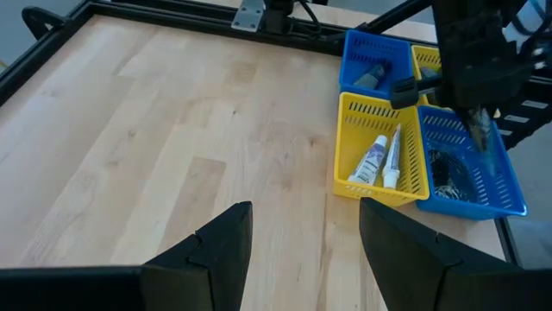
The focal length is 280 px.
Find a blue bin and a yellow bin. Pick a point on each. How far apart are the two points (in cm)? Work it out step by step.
Blue bin: at (368, 47), depth: about 50.7 cm
Yellow bin: at (368, 119), depth: about 42.5 cm
Difference in the image plane: about 14.5 cm
Depth difference = 50.7 - 42.5 = 8.2 cm
Total distance = sqrt(difference in the image plane^2 + depth difference^2) = sqrt(14.5^2 + 8.2^2) = 16.7 cm
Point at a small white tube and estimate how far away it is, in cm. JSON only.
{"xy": [392, 172], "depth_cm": 37.7}
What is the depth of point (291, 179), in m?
0.383
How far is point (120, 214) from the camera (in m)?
0.335
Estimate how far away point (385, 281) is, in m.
0.085
